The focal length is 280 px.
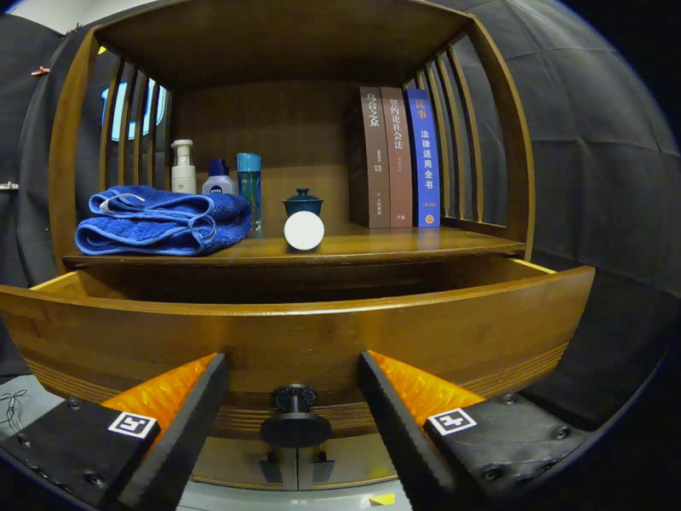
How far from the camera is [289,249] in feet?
0.887

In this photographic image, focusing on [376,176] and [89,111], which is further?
[89,111]

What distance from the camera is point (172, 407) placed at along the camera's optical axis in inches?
3.04

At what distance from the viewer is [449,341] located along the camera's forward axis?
162 mm

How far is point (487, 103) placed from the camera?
727 mm

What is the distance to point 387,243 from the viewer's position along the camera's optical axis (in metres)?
0.302

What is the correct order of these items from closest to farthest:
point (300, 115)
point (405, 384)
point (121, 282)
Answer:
point (405, 384)
point (121, 282)
point (300, 115)

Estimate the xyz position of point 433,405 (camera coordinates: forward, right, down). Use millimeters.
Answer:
(88, 39, 65)

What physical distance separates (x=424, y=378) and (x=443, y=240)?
0.765ft

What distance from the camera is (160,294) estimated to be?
346 mm

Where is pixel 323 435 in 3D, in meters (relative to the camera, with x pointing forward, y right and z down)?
(0.106, -0.004, 0.098)

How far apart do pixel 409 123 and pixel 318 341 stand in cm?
41.7

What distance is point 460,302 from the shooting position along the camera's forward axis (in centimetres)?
15.7

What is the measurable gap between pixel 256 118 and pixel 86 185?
690 millimetres

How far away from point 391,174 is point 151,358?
0.411m

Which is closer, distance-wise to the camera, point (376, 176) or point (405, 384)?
point (405, 384)

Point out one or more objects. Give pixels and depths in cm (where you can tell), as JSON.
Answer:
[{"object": "small teal lidded cup", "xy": [303, 202], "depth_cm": 44.7}, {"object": "countertop", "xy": [389, 245]}, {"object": "folded blue towel", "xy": [163, 222], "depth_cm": 22.7}, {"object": "short white bottle", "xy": [219, 179], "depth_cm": 42.3}, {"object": "dark round knob", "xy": [296, 418]}, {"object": "white pump bottle", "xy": [182, 167], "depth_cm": 39.1}]

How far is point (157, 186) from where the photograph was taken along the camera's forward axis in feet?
1.448
